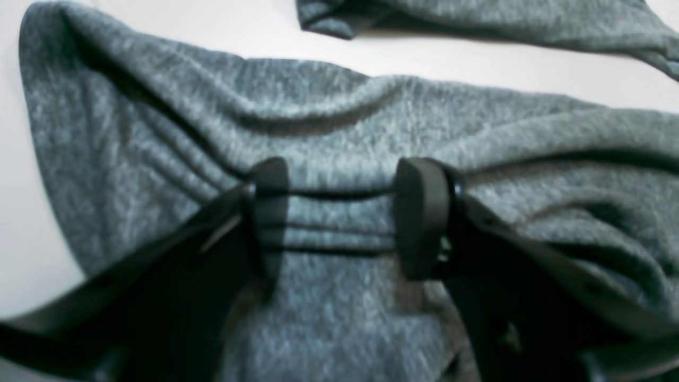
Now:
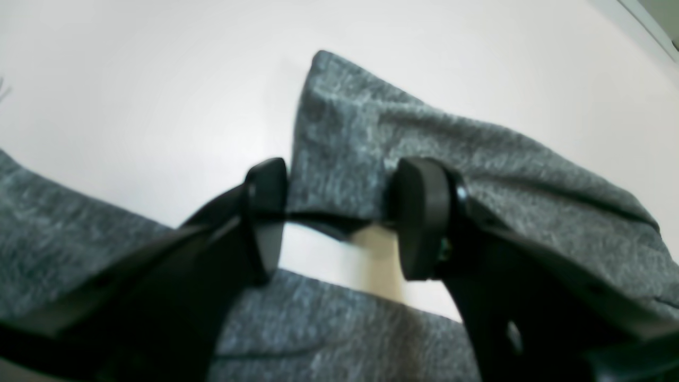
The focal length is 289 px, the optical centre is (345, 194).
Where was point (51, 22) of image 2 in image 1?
out of view
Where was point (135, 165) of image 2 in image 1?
[174, 20]
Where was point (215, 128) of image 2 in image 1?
out of view
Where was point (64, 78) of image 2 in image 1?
out of view
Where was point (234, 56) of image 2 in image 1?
out of view
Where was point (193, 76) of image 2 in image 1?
out of view
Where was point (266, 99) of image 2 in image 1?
out of view
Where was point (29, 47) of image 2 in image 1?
out of view
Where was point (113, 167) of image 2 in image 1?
[161, 24]
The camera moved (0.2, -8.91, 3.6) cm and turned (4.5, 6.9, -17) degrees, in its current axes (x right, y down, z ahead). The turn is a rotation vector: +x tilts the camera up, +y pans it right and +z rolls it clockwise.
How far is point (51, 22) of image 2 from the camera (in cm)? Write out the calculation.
Match in image 1: out of view, so can't triangulate
Depth ≈ 10.9 cm
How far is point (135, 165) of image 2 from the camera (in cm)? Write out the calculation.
Match in image 1: (174, 20)
Lens distortion: small
With the camera's turn undone = (174, 20) rotated by (-4.5, -6.9, 17) degrees = (193, -9)
Disparity in y = -9 - 165 = -174 px
Pixels from centre = -9 - 194 = -203 px
Depth = (focal length · move down - pixels from centre · move ahead) / disparity = (289 · (-8.91) - (-203) · 3.6) / (-174) = (-2574.99 - (-730.8)) / (-174) = -1844.19 / (-174) = 10.6 cm
